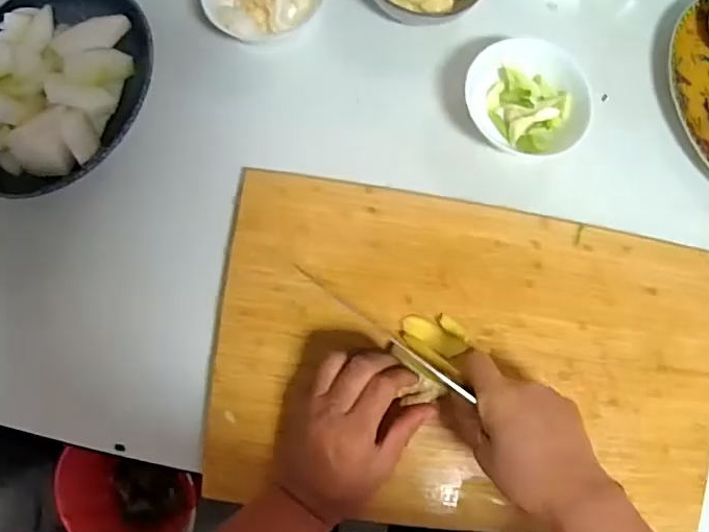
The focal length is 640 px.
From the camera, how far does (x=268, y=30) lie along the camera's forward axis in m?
0.554

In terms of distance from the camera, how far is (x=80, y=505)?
1144 mm

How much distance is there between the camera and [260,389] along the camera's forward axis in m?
0.504

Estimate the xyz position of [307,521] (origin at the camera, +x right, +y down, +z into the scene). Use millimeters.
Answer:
(-38, 186, 444)

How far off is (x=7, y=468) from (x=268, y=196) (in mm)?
855

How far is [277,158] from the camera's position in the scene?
550mm

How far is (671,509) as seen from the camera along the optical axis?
501 millimetres

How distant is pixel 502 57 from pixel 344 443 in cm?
36.7

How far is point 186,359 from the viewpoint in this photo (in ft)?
1.705

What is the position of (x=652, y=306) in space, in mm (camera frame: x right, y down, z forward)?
(264, 34, 527)

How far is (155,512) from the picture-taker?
132.2 centimetres

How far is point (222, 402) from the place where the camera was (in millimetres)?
501

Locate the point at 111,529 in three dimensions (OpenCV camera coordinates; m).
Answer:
(-0.546, 0.557, 1.246)

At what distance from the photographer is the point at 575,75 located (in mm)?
541
